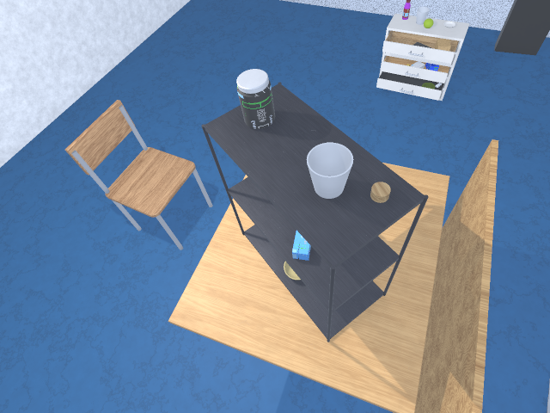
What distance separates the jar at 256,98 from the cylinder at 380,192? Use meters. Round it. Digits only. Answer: 0.3
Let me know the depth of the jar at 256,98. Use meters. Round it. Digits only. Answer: 0.8
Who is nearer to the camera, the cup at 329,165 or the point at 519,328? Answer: cup at 329,165
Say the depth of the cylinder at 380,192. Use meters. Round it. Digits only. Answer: 0.7
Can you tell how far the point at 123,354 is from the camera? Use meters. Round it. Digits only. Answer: 2.0
